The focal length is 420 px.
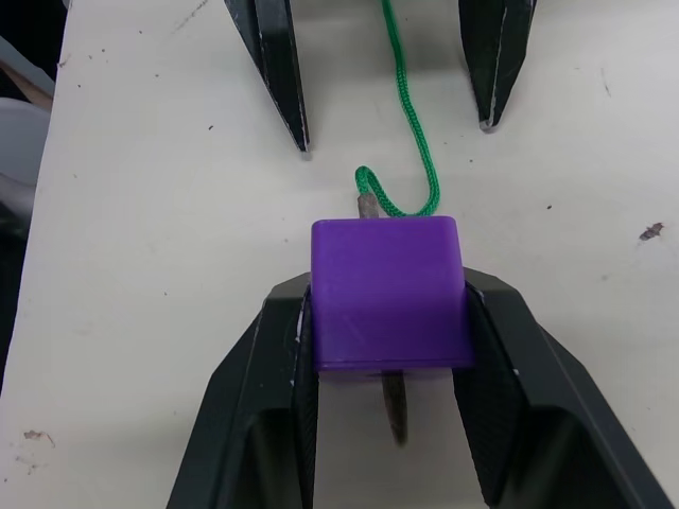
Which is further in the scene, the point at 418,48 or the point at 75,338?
the point at 418,48

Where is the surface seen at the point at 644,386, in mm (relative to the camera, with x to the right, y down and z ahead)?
(67, 30, 90)

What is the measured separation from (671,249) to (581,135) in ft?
0.124

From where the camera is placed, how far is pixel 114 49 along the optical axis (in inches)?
5.38

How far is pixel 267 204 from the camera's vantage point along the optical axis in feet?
0.367

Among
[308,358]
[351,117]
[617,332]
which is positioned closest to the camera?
[308,358]

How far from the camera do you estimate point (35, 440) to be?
3.67 inches

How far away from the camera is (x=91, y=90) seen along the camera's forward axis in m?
0.130

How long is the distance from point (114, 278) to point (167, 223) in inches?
0.77

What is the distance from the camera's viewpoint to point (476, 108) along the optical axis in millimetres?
120

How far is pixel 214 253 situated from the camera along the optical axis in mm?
108

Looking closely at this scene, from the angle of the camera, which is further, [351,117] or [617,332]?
[351,117]

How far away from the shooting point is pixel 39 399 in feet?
0.317

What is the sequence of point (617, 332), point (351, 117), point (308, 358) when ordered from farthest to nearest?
point (351, 117), point (617, 332), point (308, 358)

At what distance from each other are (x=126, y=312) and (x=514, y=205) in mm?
103

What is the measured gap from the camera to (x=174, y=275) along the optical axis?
106 mm

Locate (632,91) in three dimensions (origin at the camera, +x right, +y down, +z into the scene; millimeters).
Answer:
(86, -47, 120)

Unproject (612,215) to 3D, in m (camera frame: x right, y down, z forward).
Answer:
(0.071, -0.009, 0.106)

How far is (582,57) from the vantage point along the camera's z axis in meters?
0.125

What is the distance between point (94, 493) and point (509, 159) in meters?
0.129

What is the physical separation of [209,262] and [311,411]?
0.052m
